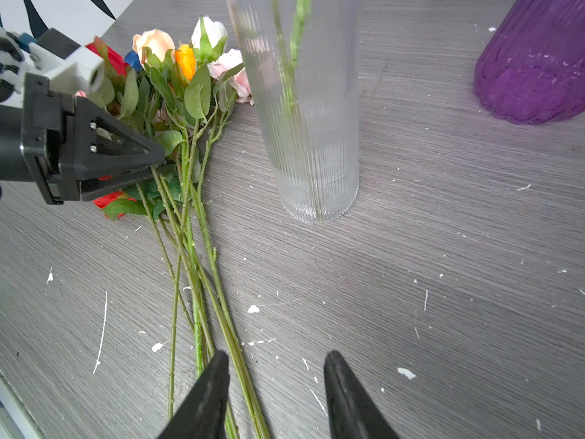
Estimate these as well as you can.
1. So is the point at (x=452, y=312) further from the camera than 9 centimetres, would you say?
Yes
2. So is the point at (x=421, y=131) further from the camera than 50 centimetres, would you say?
No
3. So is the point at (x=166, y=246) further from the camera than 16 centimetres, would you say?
Yes
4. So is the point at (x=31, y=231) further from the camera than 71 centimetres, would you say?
No
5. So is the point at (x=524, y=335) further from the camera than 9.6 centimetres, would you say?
Yes
